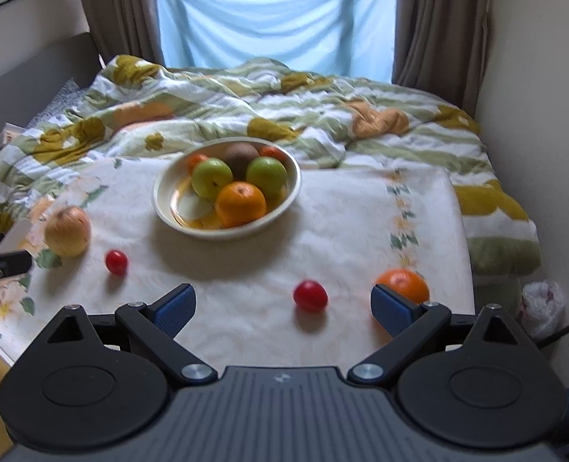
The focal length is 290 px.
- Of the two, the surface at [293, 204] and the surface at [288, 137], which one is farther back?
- The surface at [288, 137] lies farther out.
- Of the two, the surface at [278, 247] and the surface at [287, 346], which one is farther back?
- The surface at [278, 247] lies farther out.
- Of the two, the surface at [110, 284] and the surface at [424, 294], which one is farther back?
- The surface at [110, 284] lies farther out.
